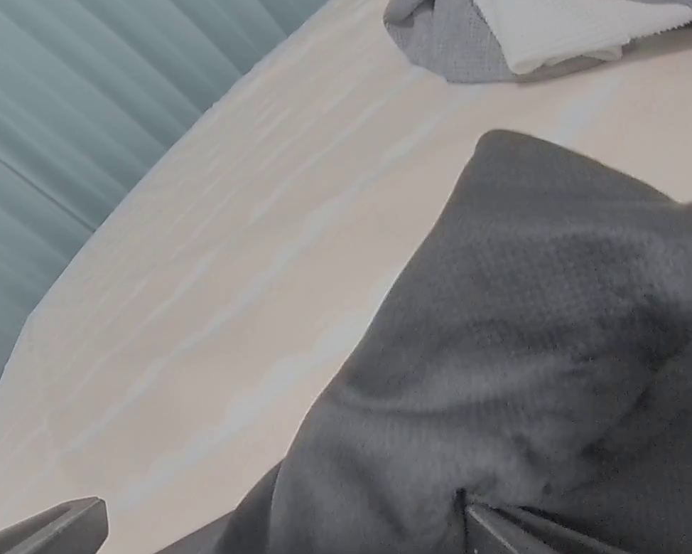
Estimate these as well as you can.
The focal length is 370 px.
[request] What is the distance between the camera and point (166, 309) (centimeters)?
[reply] 25.8
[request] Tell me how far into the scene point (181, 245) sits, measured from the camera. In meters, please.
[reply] 0.327
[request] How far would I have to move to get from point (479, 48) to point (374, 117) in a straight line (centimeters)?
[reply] 8.4
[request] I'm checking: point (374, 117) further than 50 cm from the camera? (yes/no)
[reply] no
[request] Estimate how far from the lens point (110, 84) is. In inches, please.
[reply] 39.5
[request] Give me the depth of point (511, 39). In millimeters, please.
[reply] 169
